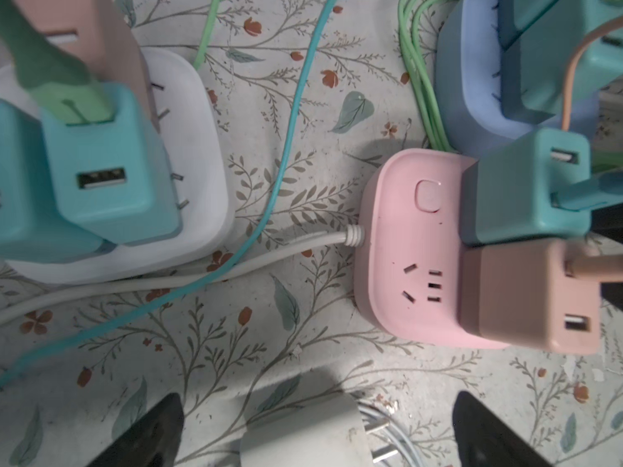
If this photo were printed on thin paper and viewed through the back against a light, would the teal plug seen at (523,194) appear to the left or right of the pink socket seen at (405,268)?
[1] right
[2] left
2
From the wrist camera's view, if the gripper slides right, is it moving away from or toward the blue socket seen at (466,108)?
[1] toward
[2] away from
1
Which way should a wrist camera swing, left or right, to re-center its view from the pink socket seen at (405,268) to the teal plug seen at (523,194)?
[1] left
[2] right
2
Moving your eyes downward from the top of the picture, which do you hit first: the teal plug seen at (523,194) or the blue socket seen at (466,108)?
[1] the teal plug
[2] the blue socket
2
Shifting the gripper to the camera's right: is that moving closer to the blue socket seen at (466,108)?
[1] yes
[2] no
1
